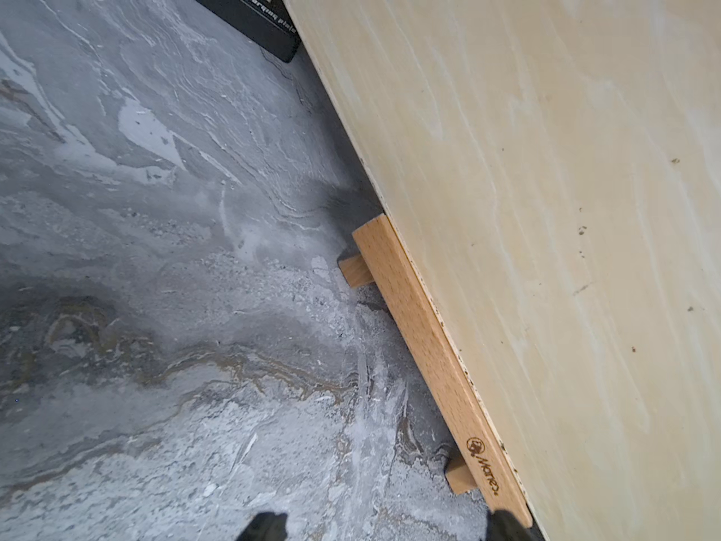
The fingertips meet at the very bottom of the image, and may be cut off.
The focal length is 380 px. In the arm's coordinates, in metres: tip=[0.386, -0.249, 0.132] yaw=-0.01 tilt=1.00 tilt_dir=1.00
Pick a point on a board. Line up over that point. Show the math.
Board: pixel (653, 177)
Going straight down, the gripper lands at: (230, 499)
Offset right in the picture ≈ 0.101 m
Offset up in the picture ≈ 0.120 m
Picture right, in the arm's axes = (cos(yaw), sin(yaw)) = (cos(-0.01), sin(-0.01)) = (1.000, -0.010)
Picture up, in the arm's axes = (-sin(yaw), cos(yaw)) = (0.010, 1.000)
Move = offset right × picture right + offset up × picture up = 0.101 × (1.000, -0.010) + 0.120 × (0.010, 1.000) = (0.102, 0.119) m
Goal = tip + move = (0.386, -0.249) + (0.102, 0.119) = (0.488, -0.130) m
Length of the move = √(0.102² + 0.119²) = 0.157 m
Lined up before moving (within 0.02 m)? 0.157 ≥ 0.02, so no
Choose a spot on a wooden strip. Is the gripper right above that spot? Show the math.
Wooden strip: pixel (405, 295)
Going straight down, the gripper lands at: (230, 499)
Offset right in the picture ≈ 0.064 m
Offset up in the picture ≈ 0.098 m
Picture right, in the arm's axes = (cos(yaw), sin(yaw)) = (cos(-0.01), sin(-0.01)) = (1.000, -0.010)
Picture up, in the arm's axes = (-sin(yaw), cos(yaw)) = (0.010, 1.000)
Move = offset right × picture right + offset up × picture up = 0.064 × (1.000, -0.010) + 0.098 × (0.010, 1.000) = (0.065, 0.097) m
Goal = tip + move = (0.386, -0.249) + (0.065, 0.097) = (0.451, -0.152) m
Length of the move = √(0.065² + 0.097²) = 0.117 m
Lined up (within 0.02 m)? 0.117 ≥ 0.02, so no
